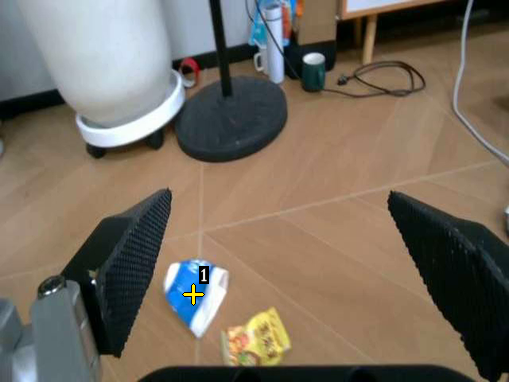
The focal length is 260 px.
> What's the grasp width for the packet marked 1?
113 millimeters
